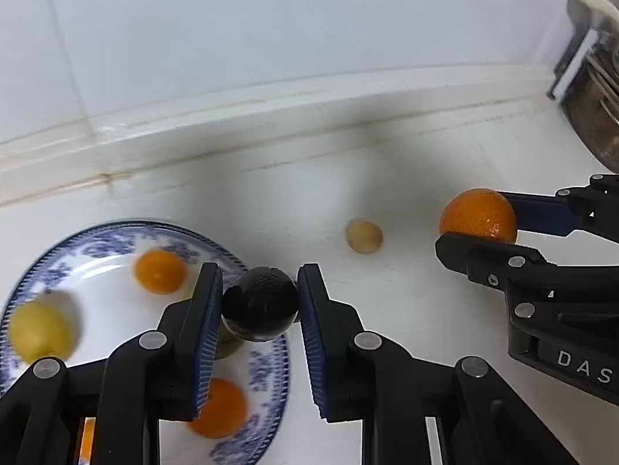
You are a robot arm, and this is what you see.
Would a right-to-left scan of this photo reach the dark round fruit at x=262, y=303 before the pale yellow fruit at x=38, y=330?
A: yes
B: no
A: yes
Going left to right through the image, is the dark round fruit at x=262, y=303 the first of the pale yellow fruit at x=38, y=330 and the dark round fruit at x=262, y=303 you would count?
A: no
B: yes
A: no
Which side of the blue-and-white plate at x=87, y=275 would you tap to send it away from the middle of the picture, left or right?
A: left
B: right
B: right
